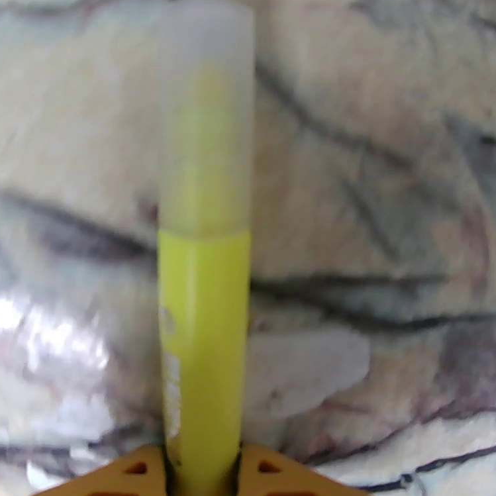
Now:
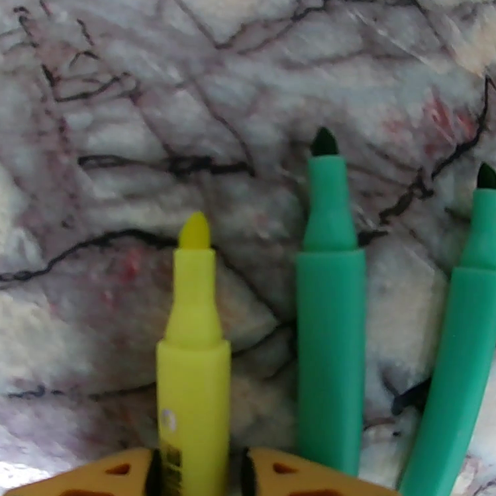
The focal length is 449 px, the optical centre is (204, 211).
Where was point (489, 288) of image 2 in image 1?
out of view
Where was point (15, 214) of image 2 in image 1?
out of view
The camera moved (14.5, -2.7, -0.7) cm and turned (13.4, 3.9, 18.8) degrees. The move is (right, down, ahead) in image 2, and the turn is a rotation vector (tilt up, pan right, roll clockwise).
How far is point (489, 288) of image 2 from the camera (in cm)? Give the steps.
Same point in image 1: out of view, so can't triangulate
Estimated depth ~ 8.6 cm
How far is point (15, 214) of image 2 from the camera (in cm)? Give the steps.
Same point in image 1: out of view, so can't triangulate
Estimated depth ~ 9.4 cm
